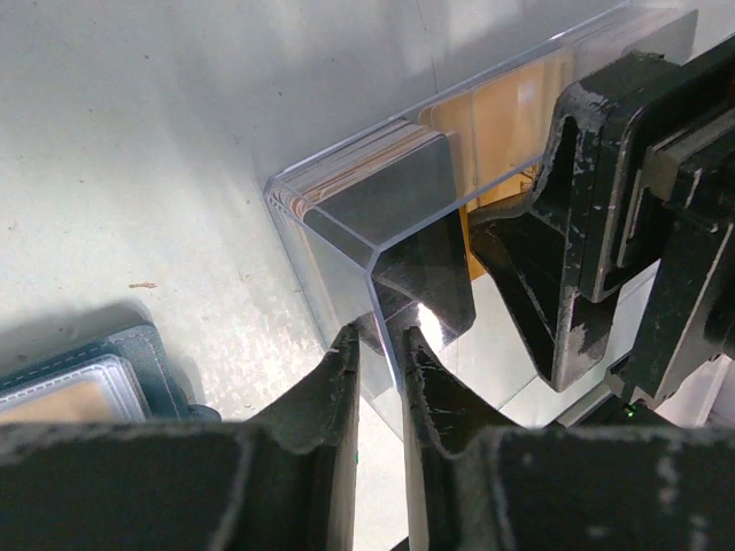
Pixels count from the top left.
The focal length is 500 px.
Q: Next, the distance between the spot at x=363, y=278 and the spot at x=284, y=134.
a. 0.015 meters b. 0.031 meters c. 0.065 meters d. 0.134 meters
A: c.
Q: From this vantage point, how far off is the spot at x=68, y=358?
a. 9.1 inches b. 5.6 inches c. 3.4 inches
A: b.
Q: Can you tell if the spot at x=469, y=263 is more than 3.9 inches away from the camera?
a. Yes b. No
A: a.
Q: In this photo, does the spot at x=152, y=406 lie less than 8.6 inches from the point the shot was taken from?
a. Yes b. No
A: a.
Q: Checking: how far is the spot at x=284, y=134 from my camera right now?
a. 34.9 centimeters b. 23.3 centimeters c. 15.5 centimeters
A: c.
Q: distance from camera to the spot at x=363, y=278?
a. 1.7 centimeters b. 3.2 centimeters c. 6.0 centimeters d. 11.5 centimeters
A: d.
